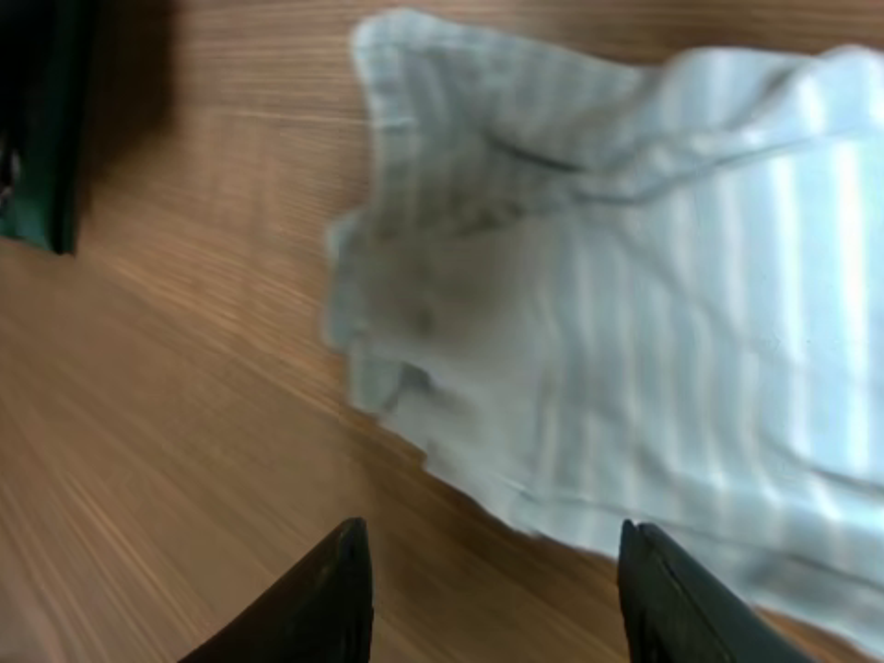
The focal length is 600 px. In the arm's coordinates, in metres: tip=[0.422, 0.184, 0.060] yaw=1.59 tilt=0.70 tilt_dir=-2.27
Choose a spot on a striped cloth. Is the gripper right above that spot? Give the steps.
Striped cloth: pixel (639, 321)
Going straight down, the gripper lands at: (612, 492)
Gap right in the picture ≈ 0.006 m
Gap up in the picture ≈ 0.038 m
Picture right, in the arm's axes = (cos(yaw), sin(yaw)) = (cos(1.59), sin(1.59)) = (-0.019, 1.000)
Picture up, in the arm's axes = (-sin(yaw), cos(yaw)) = (-1.000, -0.019)
Move = gap right · picture right + gap up · picture up = 0.006 · (-0.019, 1.000) + 0.038 · (-1.000, -0.019) = (-0.038, 0.005) m
New position = tip + move = (0.422, 0.184) + (-0.038, 0.005) = (0.384, 0.189) m
Length of the move = √((-0.038)² + 0.005²) = 0.038 m
Lined up (within 0.02 m)? 0.038 ≥ 0.02, so no
